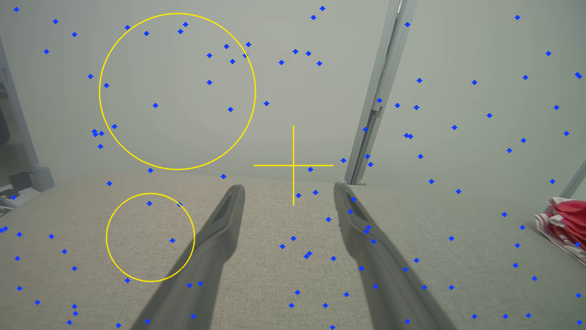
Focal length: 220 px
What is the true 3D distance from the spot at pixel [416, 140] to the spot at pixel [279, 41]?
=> 551 millimeters.
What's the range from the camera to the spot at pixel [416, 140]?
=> 776 millimeters.
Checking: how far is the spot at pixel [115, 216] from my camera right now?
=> 303 millimeters.
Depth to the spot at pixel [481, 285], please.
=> 262 millimeters.
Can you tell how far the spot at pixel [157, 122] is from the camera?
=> 638 millimeters.
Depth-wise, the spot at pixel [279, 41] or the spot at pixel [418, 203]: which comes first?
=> The spot at pixel [418, 203].
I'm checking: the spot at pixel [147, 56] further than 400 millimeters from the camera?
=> Yep.
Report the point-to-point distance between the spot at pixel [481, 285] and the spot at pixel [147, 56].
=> 802 millimeters.
